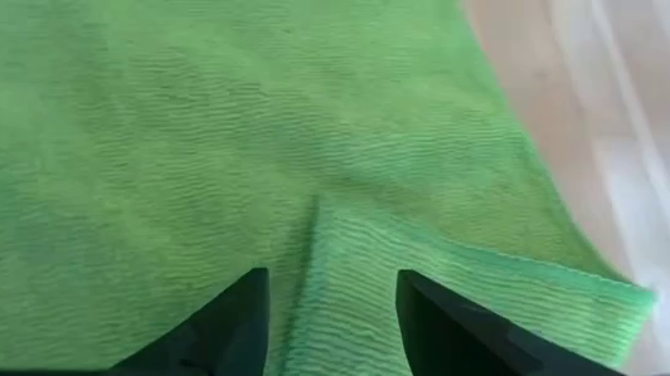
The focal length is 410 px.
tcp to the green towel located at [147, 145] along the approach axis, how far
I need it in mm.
22 millimeters

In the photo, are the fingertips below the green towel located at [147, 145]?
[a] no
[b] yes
b

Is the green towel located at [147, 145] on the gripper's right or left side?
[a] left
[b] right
a

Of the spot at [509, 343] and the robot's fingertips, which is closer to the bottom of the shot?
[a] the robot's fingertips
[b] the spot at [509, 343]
b

